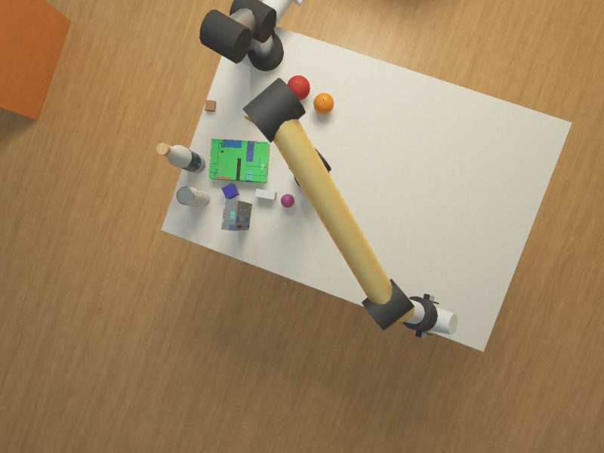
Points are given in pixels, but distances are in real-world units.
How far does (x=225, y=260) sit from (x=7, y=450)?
5.150 ft

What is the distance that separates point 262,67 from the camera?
1065 millimetres

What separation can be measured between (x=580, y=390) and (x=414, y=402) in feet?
2.54

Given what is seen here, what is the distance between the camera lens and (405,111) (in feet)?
3.48

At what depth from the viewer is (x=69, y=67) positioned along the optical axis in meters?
1.84

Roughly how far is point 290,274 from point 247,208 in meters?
0.24

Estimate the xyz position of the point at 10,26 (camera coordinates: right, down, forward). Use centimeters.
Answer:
(-128.5, -87.9, 155.5)

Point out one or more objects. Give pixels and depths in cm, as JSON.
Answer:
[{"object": "book", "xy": [239, 160], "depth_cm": 106.8}, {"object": "block", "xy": [230, 191], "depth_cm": 106.8}, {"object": "bottle", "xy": [182, 158], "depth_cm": 95.4}]

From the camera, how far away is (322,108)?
40.61 inches

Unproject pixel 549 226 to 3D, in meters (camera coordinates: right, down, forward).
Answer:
(1.167, -0.002, 1.666)

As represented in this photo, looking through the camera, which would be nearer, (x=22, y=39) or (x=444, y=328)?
(x=444, y=328)

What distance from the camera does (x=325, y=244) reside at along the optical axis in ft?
3.56

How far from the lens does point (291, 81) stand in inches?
40.48

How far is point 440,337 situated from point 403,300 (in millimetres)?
1110

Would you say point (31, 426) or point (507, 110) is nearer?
point (507, 110)

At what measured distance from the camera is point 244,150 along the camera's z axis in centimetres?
106.6

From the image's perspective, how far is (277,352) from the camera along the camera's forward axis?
1769 millimetres

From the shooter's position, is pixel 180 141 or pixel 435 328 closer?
pixel 435 328
